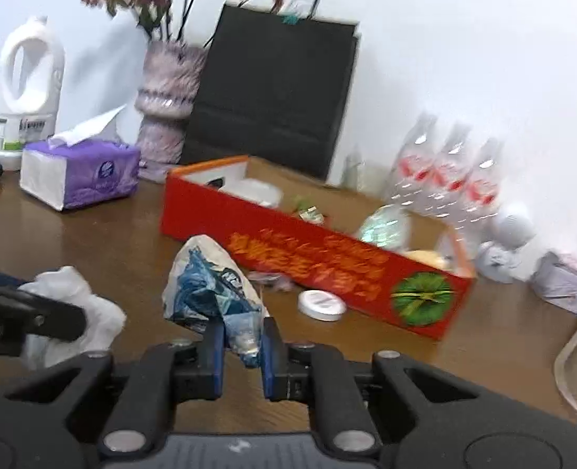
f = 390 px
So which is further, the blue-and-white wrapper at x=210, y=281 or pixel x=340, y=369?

the blue-and-white wrapper at x=210, y=281

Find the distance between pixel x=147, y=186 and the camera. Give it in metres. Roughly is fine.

0.57 m

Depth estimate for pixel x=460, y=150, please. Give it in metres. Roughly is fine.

0.62 m

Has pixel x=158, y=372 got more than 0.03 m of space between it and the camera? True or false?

true

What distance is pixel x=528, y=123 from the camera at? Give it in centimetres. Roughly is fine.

59 cm

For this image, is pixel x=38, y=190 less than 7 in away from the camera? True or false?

false

